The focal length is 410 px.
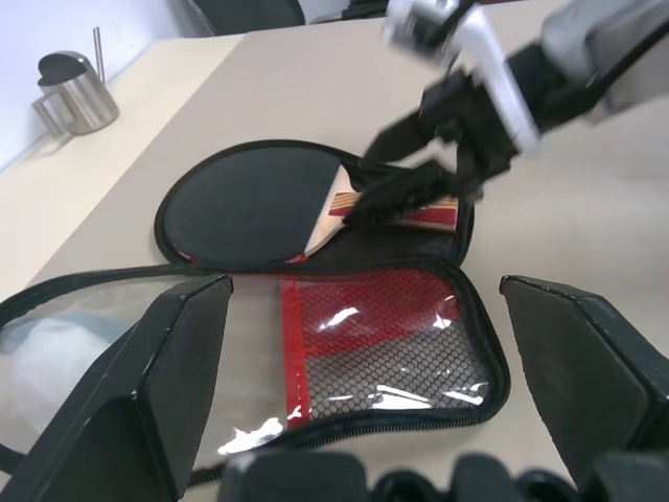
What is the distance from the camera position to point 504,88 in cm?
20.7

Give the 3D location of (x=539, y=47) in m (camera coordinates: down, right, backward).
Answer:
(-0.109, 0.108, -0.213)

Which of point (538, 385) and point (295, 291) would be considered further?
point (295, 291)

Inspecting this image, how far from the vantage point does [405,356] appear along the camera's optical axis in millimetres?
229

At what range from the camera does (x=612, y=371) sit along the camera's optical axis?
0.213 ft

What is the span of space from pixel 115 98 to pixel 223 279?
69.2 cm

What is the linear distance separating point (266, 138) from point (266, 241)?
0.171 meters

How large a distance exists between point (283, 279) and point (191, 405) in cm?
21.6

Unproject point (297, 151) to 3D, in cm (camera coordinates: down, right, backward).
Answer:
(-10.4, -3.6, -41.0)

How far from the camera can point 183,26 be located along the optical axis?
87.3cm

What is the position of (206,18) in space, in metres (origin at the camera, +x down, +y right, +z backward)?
(-0.498, -0.266, -0.853)

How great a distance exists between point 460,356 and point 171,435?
18.5 centimetres

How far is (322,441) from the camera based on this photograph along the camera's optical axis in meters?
0.201

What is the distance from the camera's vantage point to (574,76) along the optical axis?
20.8cm

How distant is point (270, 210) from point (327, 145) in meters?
0.094

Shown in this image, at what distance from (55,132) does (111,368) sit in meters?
0.665

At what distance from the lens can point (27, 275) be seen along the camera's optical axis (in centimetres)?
38.5

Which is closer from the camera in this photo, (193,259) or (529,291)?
(529,291)

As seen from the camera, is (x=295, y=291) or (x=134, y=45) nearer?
(x=295, y=291)

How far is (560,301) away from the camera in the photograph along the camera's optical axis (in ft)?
0.262

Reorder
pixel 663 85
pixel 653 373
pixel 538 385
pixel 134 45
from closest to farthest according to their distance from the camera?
pixel 653 373 → pixel 538 385 → pixel 663 85 → pixel 134 45

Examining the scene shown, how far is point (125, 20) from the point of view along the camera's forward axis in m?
0.750

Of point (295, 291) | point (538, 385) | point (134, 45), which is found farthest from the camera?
point (134, 45)
